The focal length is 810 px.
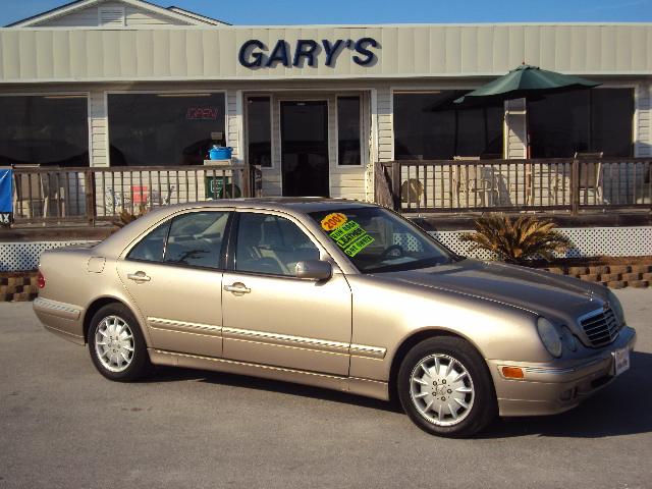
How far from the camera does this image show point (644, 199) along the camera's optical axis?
13.9 m

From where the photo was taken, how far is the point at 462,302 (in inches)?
197

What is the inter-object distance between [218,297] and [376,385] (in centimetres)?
140

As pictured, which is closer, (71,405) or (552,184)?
(71,405)

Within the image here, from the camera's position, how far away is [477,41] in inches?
577

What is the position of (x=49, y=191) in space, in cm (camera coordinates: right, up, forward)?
(-431, 83, 1257)

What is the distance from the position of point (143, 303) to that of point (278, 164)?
9.65m

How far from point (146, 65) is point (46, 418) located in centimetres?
1003

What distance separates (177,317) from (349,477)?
2244mm

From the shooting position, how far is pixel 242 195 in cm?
1284

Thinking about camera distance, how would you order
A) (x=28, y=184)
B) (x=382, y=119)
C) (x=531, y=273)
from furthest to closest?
(x=382, y=119), (x=28, y=184), (x=531, y=273)

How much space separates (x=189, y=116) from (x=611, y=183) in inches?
302

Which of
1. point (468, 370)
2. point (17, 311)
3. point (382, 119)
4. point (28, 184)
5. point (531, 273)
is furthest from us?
point (382, 119)

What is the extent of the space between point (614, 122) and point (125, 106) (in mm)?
9313

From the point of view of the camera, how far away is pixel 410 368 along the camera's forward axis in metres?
5.12

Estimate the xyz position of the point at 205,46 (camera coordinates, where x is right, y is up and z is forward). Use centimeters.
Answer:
(-219, 359, 1459)

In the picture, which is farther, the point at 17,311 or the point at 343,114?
the point at 343,114

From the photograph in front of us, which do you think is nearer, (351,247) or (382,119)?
(351,247)

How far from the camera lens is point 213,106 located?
1520 centimetres

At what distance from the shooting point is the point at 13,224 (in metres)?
12.5

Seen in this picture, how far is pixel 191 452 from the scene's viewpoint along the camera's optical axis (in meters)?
4.89

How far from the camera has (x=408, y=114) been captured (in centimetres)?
1530

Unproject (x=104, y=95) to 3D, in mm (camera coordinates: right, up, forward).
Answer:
(-4144, 2791, 15070)
